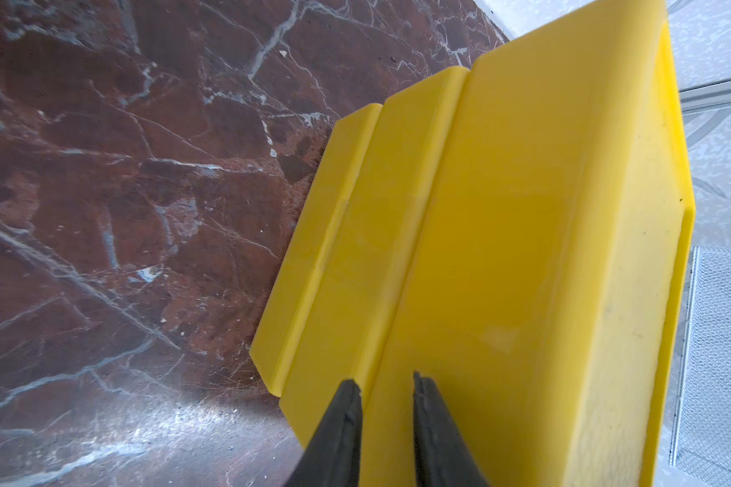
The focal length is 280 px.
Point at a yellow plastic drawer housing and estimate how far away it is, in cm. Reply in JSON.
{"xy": [502, 279], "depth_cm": 9.4}
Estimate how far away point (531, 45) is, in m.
0.11
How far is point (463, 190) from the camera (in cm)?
11.8
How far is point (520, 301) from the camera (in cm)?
8.8
